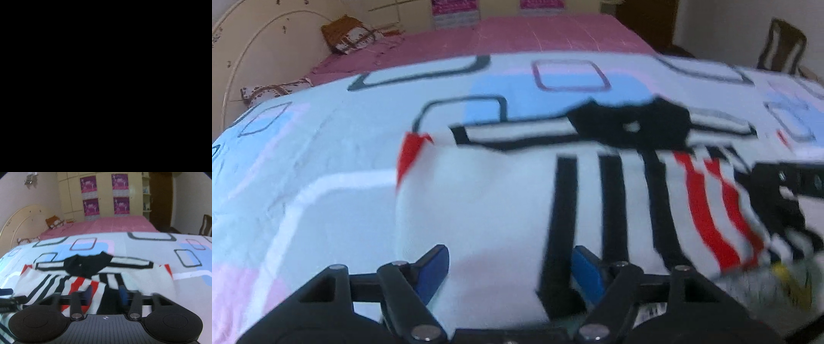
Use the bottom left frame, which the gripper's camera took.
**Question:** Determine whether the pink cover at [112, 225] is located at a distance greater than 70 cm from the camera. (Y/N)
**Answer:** Y

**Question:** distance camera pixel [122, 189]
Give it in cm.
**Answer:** That's 183.4 cm.

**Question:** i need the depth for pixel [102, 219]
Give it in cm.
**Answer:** Looks like 169.0 cm.

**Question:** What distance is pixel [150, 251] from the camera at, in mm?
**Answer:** Estimated at 325 mm.

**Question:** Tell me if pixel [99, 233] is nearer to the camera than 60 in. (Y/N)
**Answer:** Y

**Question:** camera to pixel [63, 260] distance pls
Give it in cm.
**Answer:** It's 31.9 cm away.

